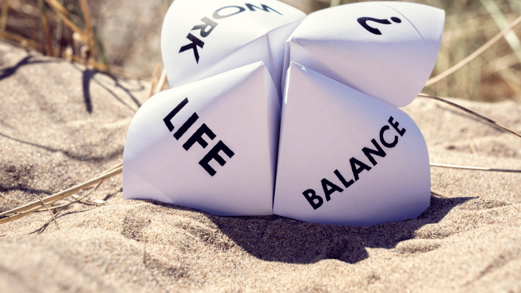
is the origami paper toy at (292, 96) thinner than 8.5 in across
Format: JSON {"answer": true}
